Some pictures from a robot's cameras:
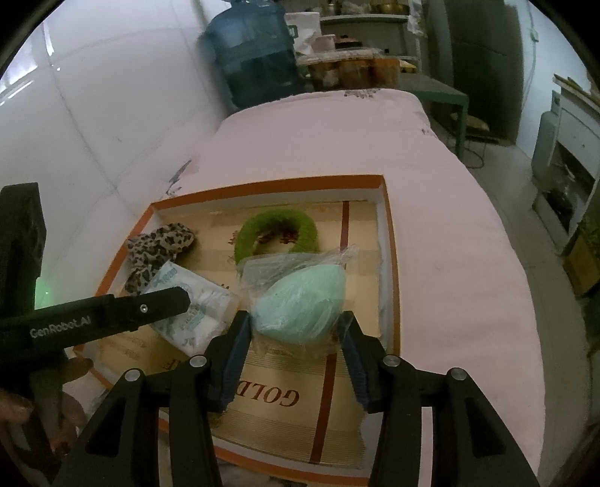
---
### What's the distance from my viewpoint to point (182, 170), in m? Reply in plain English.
Somewhere near 0.417 m.

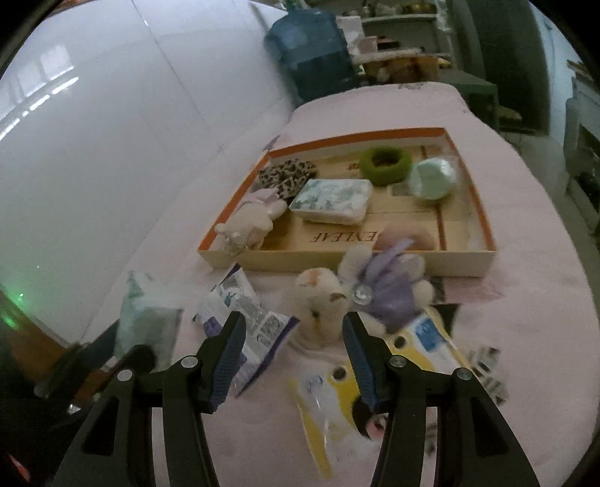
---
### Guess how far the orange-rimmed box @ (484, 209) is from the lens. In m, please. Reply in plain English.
It's 0.141 m away.

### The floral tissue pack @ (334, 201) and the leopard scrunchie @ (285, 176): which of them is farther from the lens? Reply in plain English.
The leopard scrunchie is more distant.

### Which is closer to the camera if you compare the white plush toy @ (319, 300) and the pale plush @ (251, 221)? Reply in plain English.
The white plush toy is closer.

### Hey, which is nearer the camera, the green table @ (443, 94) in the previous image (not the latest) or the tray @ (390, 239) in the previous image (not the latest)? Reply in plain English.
The tray is the nearer one.

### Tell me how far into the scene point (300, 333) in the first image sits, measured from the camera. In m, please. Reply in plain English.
Somewhere near 0.101 m.

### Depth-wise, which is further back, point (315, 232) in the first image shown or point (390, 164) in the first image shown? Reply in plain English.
I think point (390, 164) in the first image shown.

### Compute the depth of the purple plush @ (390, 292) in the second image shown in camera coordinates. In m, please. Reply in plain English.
The purple plush @ (390, 292) in the second image shown sits about 0.139 m away.

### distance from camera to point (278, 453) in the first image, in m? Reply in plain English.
0.103 m from the camera.

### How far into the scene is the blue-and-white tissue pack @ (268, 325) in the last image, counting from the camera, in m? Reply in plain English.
The depth is 0.156 m.

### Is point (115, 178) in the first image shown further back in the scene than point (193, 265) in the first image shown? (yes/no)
Yes

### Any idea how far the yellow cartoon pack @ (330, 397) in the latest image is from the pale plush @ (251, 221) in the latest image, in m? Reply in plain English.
About 0.167 m.

